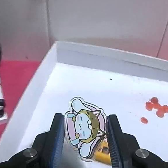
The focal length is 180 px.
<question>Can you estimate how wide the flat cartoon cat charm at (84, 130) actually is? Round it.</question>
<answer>~3 centimeters.</answer>
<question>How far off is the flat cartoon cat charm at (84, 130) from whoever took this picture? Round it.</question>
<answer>~11 centimeters.</answer>
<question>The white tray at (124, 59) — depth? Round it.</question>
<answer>~28 centimeters.</answer>
